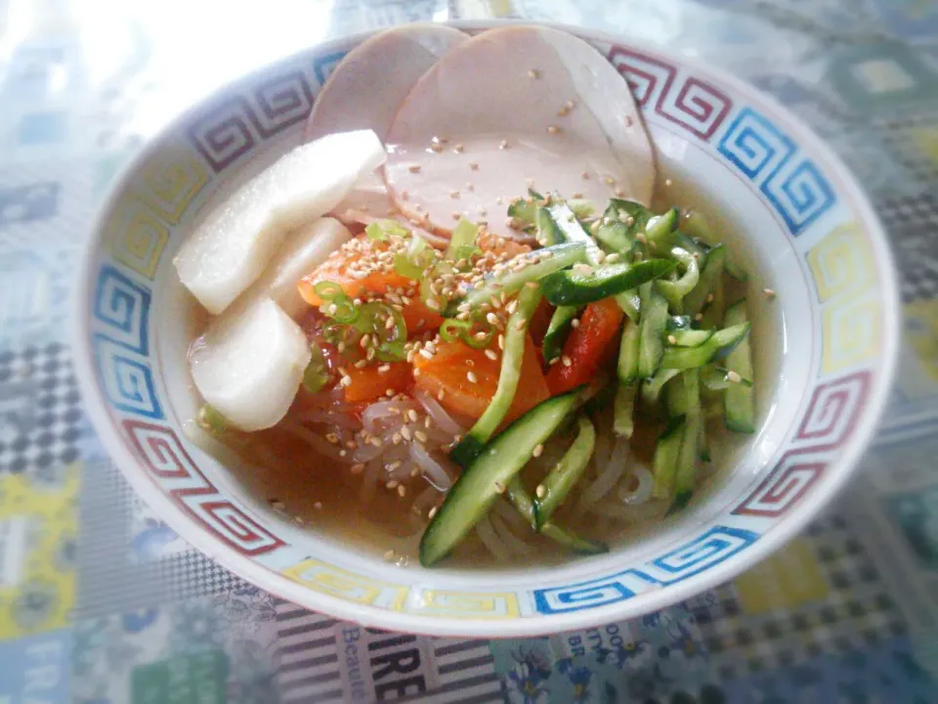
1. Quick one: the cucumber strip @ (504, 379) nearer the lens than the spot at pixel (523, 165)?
Yes.
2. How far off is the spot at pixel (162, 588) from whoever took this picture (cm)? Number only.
26.4
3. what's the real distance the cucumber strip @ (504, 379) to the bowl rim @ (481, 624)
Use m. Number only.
0.066
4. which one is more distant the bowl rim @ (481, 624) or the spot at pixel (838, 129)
spot at pixel (838, 129)
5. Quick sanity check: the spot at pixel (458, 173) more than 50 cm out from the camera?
No.
